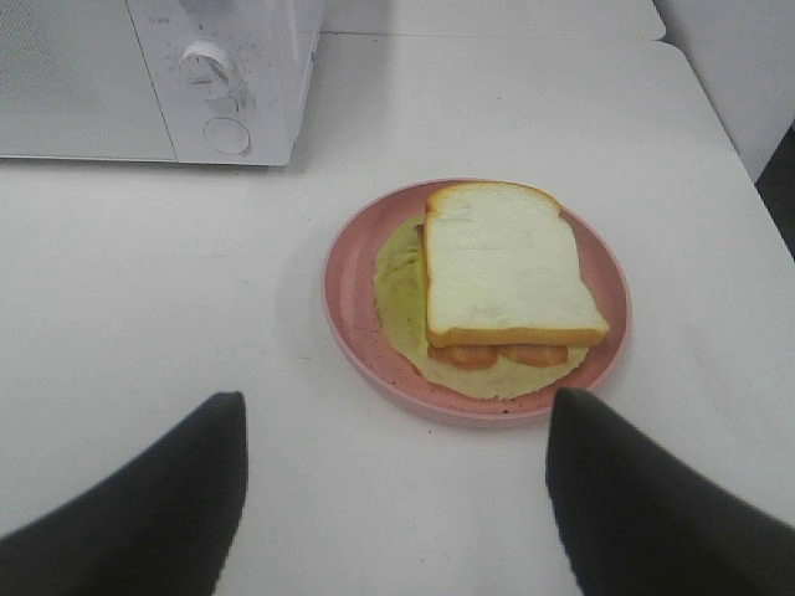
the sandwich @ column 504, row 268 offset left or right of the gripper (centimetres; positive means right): 7.5
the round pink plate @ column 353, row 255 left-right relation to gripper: left
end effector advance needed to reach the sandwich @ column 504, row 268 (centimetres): 27.3
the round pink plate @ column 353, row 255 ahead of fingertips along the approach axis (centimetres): 33.6
